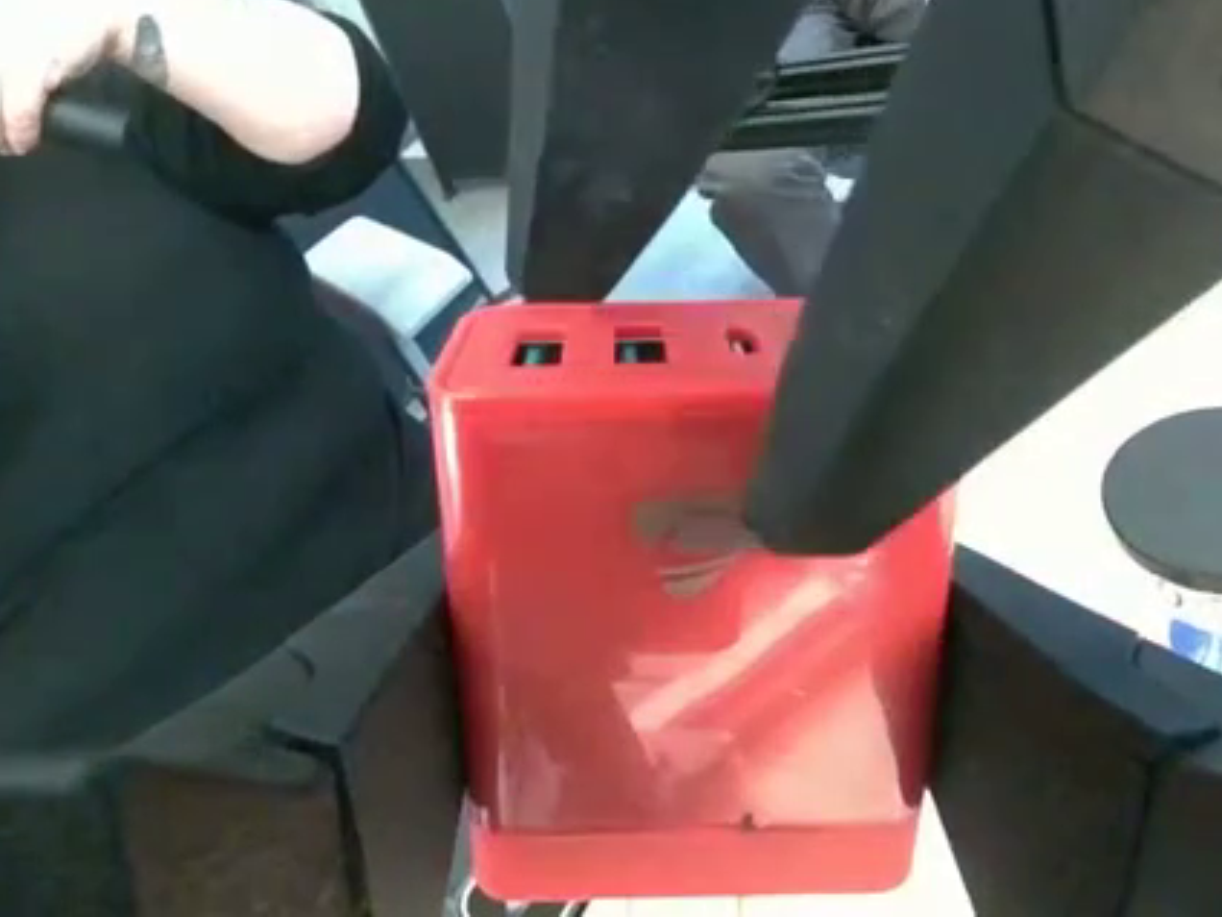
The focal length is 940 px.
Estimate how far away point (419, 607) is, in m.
0.081
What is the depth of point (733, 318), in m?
0.094
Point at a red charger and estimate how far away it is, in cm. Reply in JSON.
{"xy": [696, 612], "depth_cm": 8.4}
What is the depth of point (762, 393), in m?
0.079
